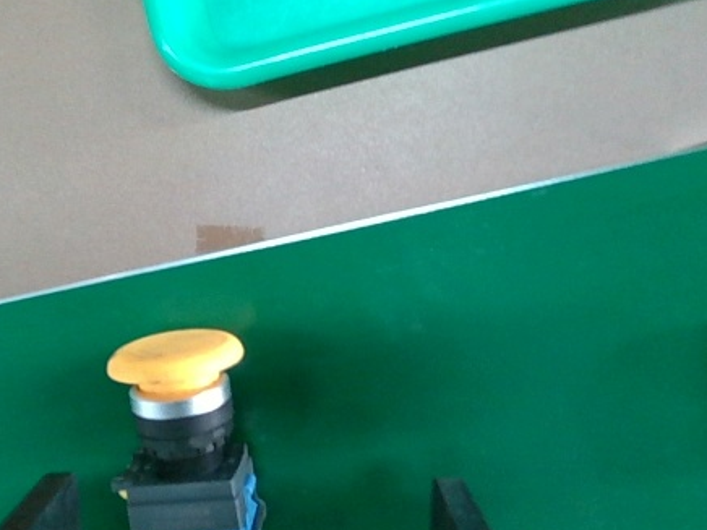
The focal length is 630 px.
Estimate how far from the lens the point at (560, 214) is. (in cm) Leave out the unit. 19.8
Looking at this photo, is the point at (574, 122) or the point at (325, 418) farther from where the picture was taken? point at (574, 122)
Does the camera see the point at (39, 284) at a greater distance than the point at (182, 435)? yes
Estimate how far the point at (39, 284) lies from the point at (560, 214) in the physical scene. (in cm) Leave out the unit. 21.5
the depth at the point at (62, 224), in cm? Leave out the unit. 26.7
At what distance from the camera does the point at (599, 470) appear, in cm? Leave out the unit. 20.2
